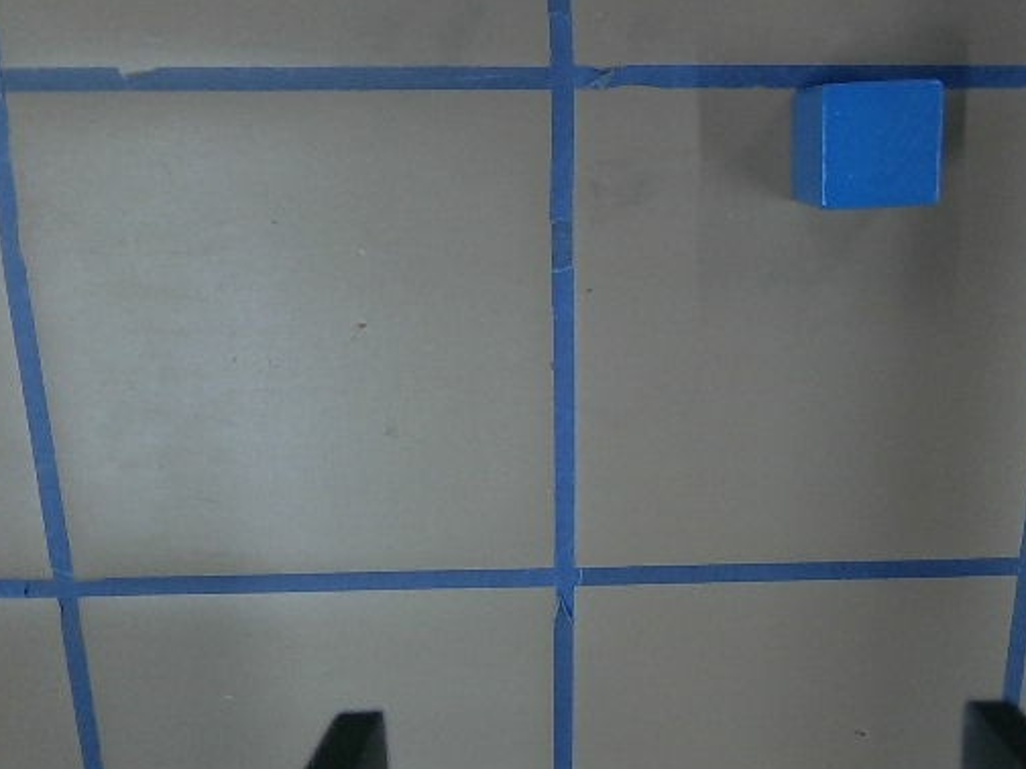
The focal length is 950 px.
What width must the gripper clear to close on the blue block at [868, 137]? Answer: about 61 millimetres
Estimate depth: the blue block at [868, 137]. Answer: about 380 millimetres
